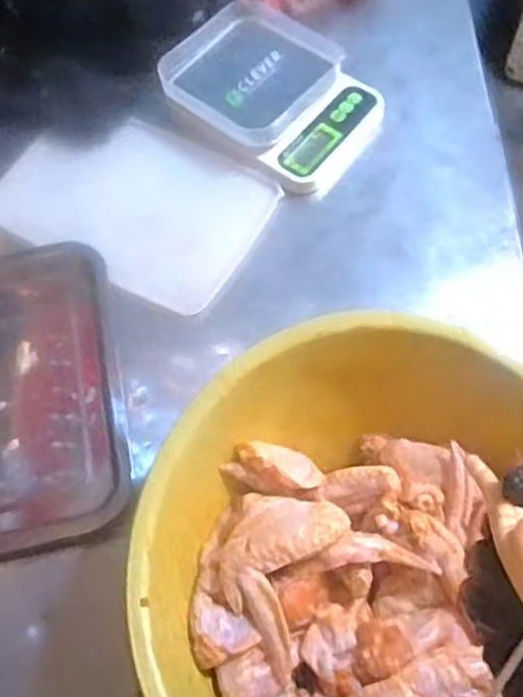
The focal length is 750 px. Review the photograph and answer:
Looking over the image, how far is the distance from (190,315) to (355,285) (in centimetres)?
15.2

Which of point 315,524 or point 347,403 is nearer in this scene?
point 315,524

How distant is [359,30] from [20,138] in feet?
1.290

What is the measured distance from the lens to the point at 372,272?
68.8 centimetres

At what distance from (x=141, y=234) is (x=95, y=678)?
1.211ft

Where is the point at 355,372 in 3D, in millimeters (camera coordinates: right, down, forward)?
(70, 16, 551)

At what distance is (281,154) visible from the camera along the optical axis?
718mm

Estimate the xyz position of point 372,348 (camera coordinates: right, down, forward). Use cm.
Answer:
(8.1, -0.1, 53.9)

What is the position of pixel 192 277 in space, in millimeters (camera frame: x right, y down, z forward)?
(-61, -67, 685)

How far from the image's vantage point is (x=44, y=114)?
76.2cm

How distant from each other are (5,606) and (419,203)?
49.3 centimetres

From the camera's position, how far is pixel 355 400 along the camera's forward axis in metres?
0.573

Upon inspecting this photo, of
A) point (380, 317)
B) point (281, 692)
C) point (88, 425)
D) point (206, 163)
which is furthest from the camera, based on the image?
point (206, 163)

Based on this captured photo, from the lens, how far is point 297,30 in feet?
2.539

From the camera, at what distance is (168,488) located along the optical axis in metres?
0.495

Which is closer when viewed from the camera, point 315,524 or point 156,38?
point 315,524

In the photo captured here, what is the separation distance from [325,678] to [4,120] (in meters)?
0.604

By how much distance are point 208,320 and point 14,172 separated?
25.4cm

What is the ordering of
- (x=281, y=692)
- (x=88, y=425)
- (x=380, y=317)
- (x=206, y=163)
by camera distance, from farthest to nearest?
1. (x=206, y=163)
2. (x=88, y=425)
3. (x=380, y=317)
4. (x=281, y=692)

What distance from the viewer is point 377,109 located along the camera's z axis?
0.752m

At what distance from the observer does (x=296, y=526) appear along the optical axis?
19.46 inches

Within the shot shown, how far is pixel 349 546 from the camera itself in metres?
0.500

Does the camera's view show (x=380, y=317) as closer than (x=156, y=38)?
Yes
